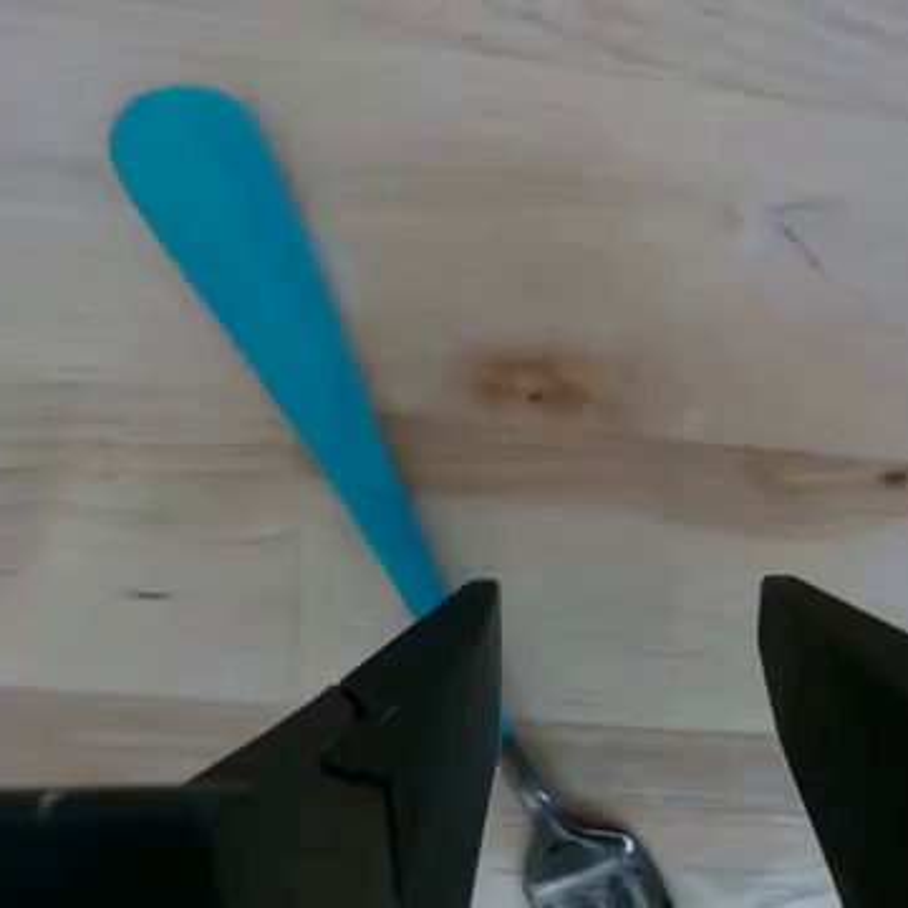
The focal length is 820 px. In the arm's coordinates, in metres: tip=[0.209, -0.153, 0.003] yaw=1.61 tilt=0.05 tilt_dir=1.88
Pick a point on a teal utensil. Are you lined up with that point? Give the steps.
Teal utensil: at (192, 155)
Spot straight below the gripper: (608, 545)
Gap right in the picture ≈ -0.056 m
Gap up in the picture ≈ 0.057 m
Picture right, in the arm's axes = (cos(yaw), sin(yaw)) = (cos(1.61), sin(1.61)) = (-0.039, 0.999)
Picture up, in the arm's axes = (-sin(yaw), cos(yaw)) = (-0.999, -0.039)
Move = gap right × picture right + gap up × picture up = -0.056 × (-0.039, 0.999) + 0.057 × (-0.999, -0.039) = (-0.055, -0.058) m
New position = tip + move = (0.209, -0.153) + (-0.055, -0.058) = (0.154, -0.211) m
Length of the move = √((-0.055)² + (-0.058)²) = 0.080 m
Lined up (within 0.02 m)? 0.080 ≥ 0.02, so no
